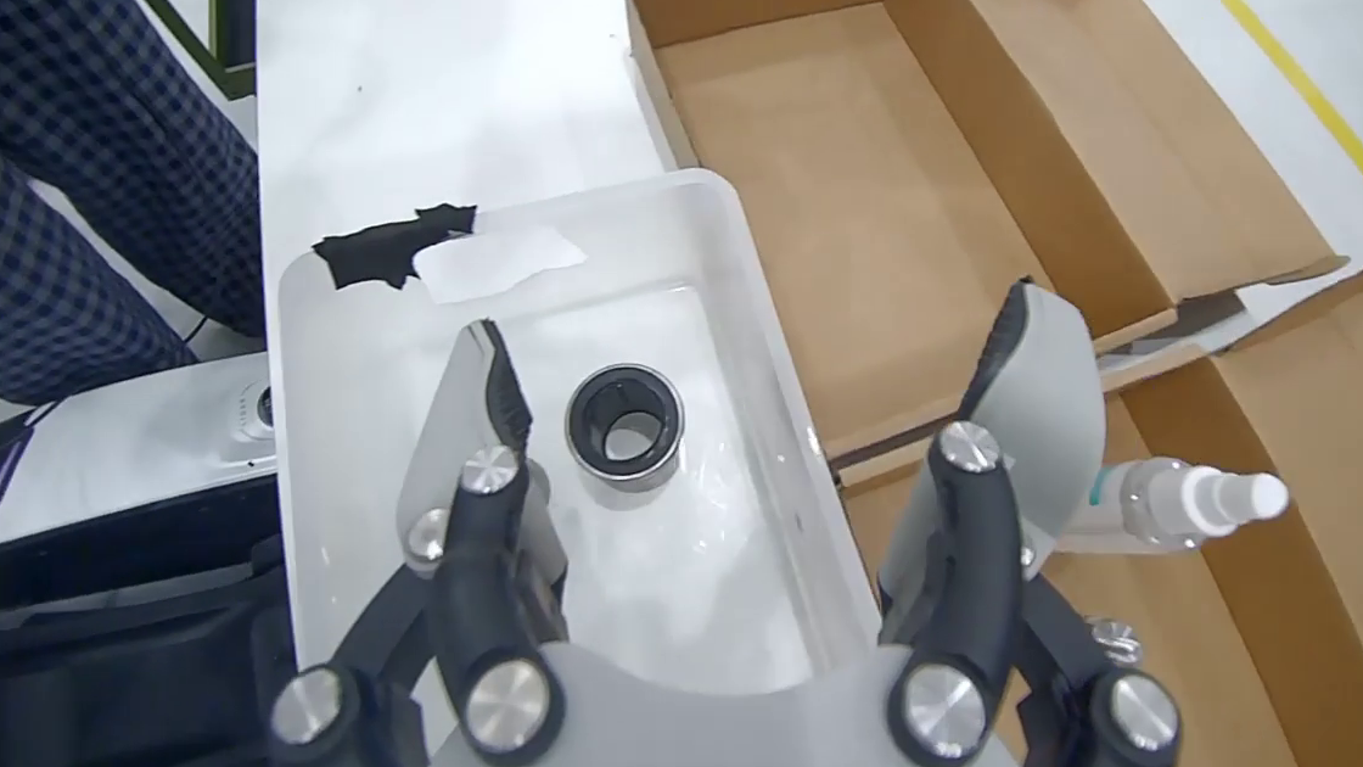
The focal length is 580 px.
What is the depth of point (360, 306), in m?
0.28
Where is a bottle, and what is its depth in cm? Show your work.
Pixel: (1143, 507)
Opposite edges: (1174, 459), (1174, 550)
Span in the image = 550 - 459 = 91 px
Real span ≈ 3.7 cm
Depth = focal length · real span / span in the image = 580 · 3.7 / 91 = 23.6 cm
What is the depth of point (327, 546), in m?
0.21
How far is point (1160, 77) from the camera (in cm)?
48.0
